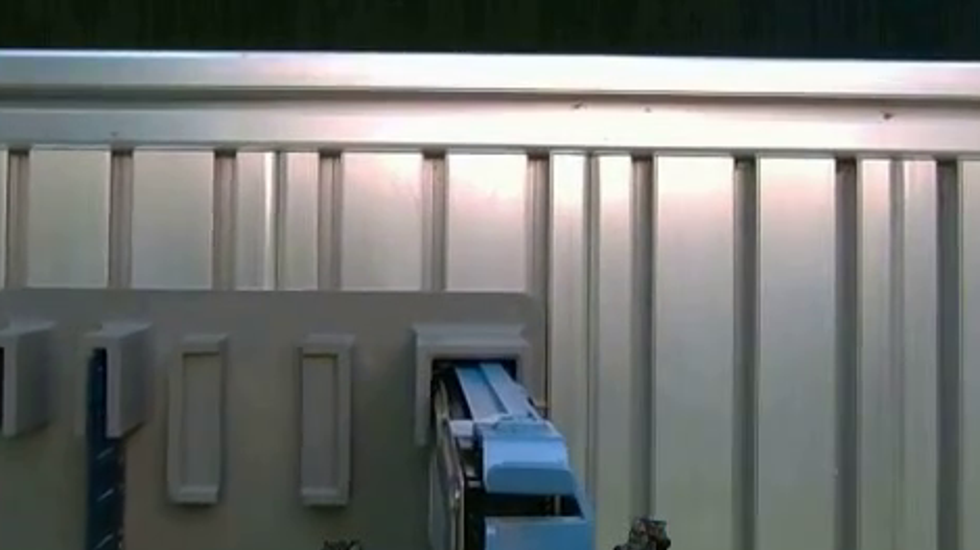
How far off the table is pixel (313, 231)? 0.0 centimeters
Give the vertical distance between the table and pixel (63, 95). 0.0 centimeters
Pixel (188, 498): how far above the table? 1.8 centimeters
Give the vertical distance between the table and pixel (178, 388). 1.6 centimeters
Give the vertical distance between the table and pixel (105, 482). 2.3 centimeters
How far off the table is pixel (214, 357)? 1.5 centimeters
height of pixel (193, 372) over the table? 1.5 centimeters
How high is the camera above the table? 31.4 centimeters
